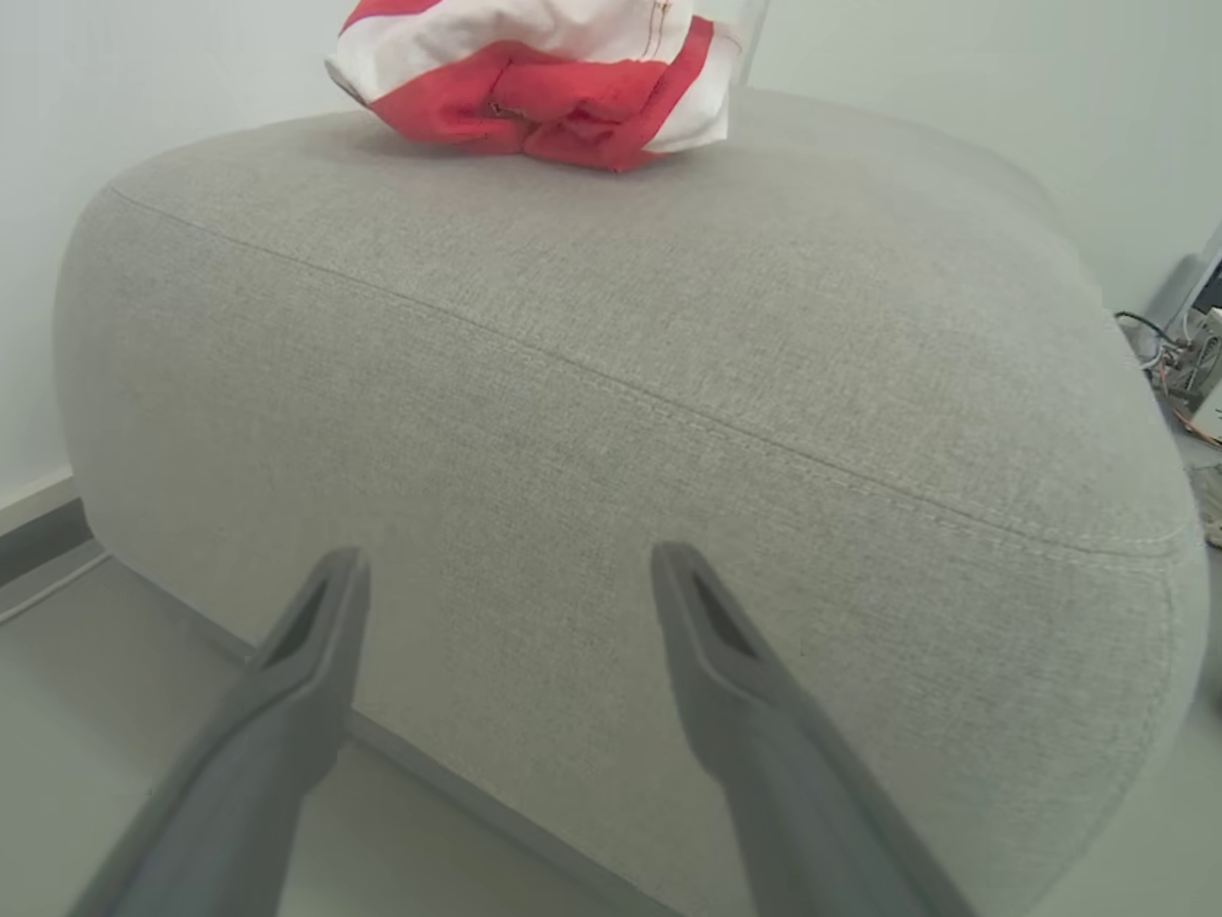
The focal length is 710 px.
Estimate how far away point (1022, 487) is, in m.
0.226
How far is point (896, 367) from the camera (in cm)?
25.4
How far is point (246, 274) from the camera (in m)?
0.308
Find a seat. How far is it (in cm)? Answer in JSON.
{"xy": [639, 397], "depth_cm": 25.2}
